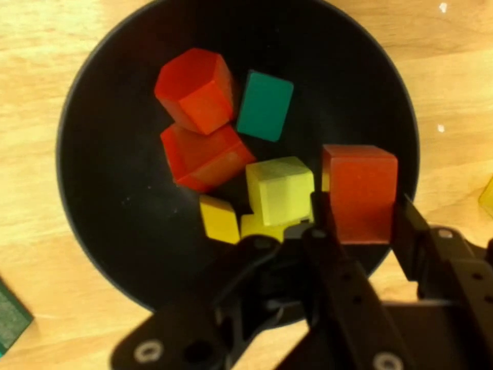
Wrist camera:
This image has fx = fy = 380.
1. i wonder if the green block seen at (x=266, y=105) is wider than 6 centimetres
nope
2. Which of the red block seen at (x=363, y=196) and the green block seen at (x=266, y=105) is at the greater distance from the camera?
green block
